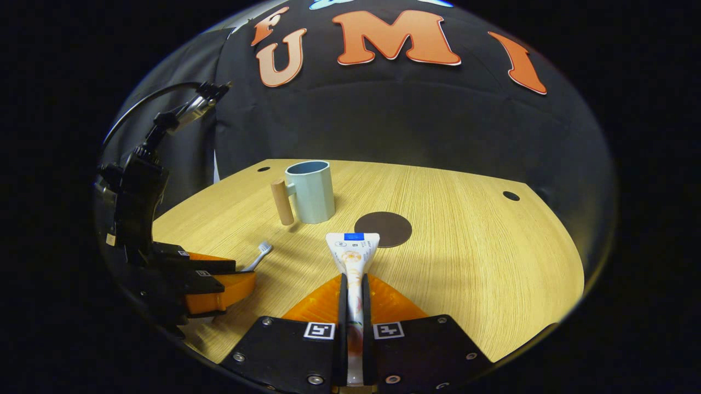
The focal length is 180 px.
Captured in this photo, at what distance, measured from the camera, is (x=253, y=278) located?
16.5cm

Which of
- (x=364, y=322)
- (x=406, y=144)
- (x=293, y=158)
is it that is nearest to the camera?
(x=364, y=322)

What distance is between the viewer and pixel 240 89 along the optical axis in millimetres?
511

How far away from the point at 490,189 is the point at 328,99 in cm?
55.5

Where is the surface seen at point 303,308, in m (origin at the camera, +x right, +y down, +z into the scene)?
(-0.031, 0.074, 0.085)

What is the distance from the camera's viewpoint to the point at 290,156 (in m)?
0.672

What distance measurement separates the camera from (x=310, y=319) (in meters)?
0.074

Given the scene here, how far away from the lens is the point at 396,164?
51.3 cm

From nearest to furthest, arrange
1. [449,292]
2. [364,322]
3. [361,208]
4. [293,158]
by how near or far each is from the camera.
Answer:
[364,322], [449,292], [361,208], [293,158]

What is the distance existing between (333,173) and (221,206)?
33.2 centimetres

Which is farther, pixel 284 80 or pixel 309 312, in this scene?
pixel 284 80

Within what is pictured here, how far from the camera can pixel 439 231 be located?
0.245m

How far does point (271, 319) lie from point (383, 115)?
20.81 inches

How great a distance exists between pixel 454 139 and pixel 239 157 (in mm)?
938

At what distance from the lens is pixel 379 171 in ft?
1.546

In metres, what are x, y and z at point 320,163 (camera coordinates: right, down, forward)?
(-0.056, -0.074, 0.288)

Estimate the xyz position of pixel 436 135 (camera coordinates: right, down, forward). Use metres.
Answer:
(0.230, -0.207, 0.411)

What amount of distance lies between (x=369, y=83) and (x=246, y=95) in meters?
0.576

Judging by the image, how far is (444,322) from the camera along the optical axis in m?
0.058

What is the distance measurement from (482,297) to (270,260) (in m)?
0.282

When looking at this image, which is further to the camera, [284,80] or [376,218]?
[284,80]

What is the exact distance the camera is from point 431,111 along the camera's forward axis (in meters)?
0.373

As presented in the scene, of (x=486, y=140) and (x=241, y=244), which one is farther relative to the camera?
(x=486, y=140)
